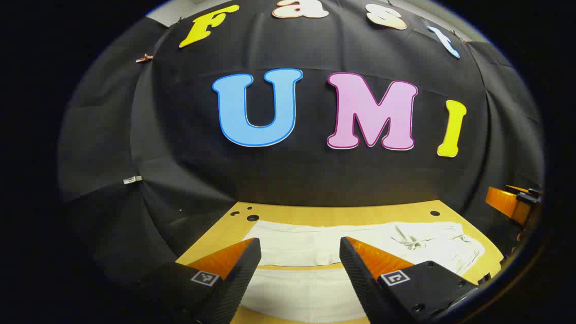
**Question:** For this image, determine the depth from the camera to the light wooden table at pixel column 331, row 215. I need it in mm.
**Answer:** 644 millimeters.

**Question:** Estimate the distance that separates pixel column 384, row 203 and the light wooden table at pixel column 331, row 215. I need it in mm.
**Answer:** 262 millimeters.

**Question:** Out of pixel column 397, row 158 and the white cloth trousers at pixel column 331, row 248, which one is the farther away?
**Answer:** Pixel column 397, row 158.

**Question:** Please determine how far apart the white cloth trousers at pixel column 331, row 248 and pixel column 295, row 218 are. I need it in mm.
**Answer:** 228 millimeters.

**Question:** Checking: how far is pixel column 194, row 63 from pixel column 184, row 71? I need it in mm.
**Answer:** 62 millimeters.

